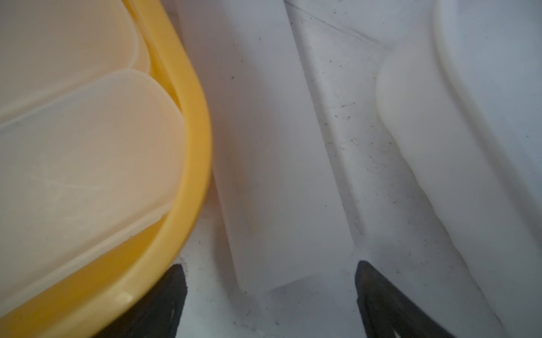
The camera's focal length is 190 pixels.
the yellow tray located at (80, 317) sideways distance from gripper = left: 4.9 centimetres
